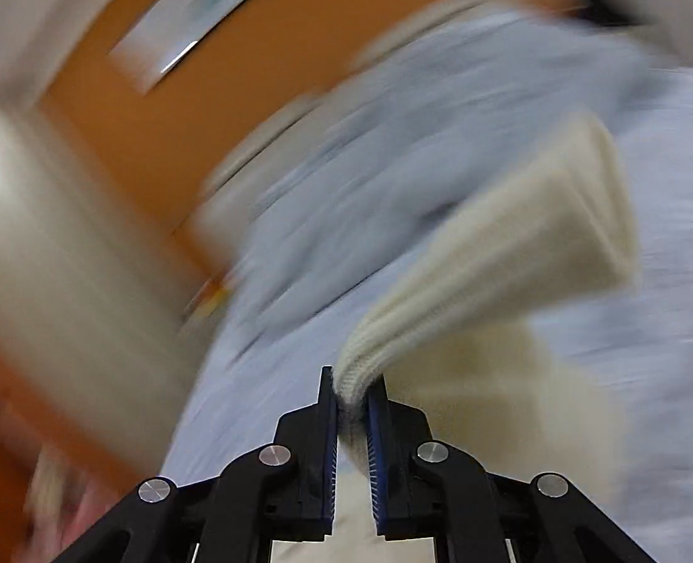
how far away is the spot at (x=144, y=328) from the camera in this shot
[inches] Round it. Approx. 72 in.
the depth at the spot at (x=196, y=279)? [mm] Approx. 2157 mm.
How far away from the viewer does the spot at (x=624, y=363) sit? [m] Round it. Approx. 0.32 m.
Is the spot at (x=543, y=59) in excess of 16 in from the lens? Yep.
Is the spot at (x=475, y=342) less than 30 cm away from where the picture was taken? Yep.
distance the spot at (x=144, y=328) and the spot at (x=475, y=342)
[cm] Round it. Approx. 202 cm.
